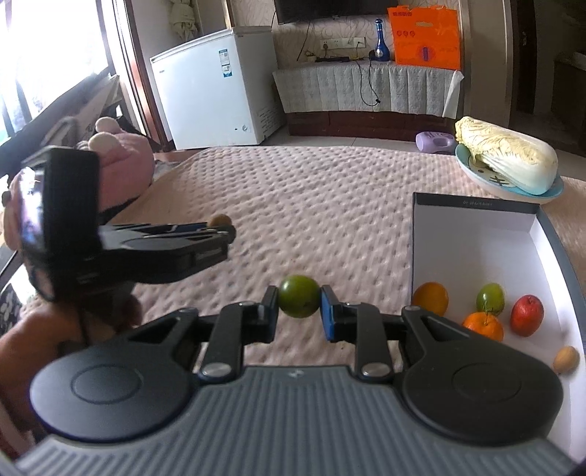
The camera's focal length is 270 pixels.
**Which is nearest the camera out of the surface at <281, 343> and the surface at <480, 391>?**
The surface at <480, 391>

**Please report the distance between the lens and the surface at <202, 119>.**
Roughly 1.812 m

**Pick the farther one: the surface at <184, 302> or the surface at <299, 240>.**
The surface at <299, 240>

